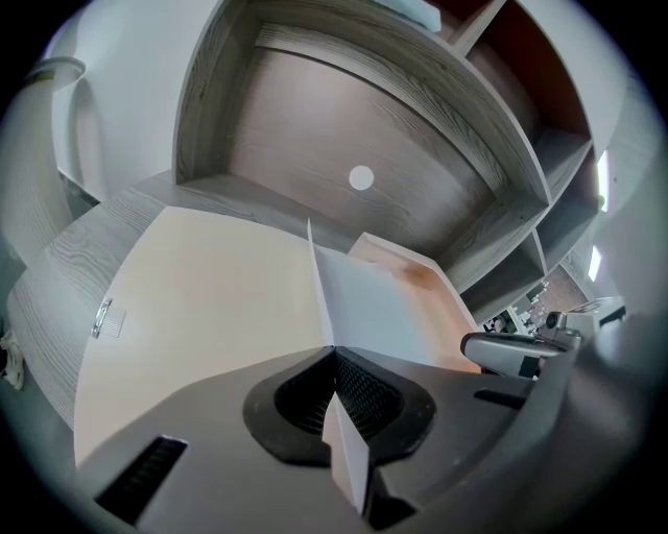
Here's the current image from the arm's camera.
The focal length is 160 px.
1. Guess how far the open beige folder located at x=209, y=301 is from the lens. Report lengths in centimeters. Roughly is fine. Number only.
12
2. I want to know how far point x=480, y=259 is from the camera. Report lengths in centimeters. Roughly is fine. Number only.
28
3. Looking at this photo, what's the depth of point x=312, y=139 (centimeters)? Roughly is fine. Number only.
25
4. What's the as-the-crow-flies distance from the open beige folder located at x=209, y=301 to point x=360, y=201 (centimeters)? Roughly is fine. Number only.
33
5. Which has more distance from the camera: point x=229, y=228 or point x=456, y=247?
point x=456, y=247
6. What distance is point x=360, y=201 from the camera at (centimeters)? Roughly is fine. Number only.
33
7. Could you tell me how far apart point x=312, y=139 and point x=456, y=247 really are (centimeters)? Roughly is fine. Number only.
42
